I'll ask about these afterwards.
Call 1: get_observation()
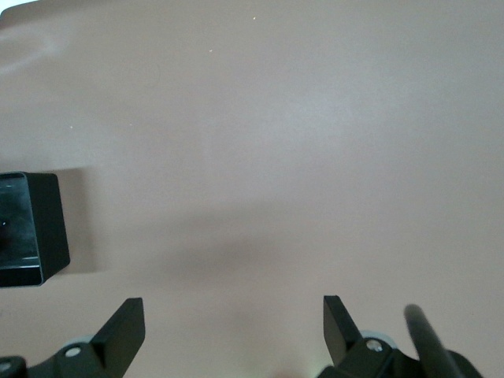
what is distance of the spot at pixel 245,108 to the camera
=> 26in.
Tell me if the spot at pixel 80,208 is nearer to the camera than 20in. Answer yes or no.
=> No.
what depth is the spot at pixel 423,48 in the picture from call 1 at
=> 25in.
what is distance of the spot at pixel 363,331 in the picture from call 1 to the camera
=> 28in.
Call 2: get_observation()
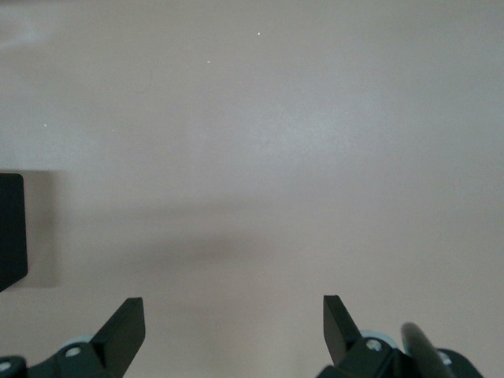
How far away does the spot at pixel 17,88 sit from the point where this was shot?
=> 25in.
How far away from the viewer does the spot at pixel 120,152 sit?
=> 25in.
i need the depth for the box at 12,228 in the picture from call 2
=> 24in.
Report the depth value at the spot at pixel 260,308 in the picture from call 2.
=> 26in.
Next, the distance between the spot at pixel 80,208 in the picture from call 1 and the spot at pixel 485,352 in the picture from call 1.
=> 39in.
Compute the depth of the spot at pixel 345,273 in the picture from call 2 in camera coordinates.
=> 26in.
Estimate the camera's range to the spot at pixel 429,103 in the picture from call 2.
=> 24in.
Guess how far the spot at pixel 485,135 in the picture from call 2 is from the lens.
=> 24in.
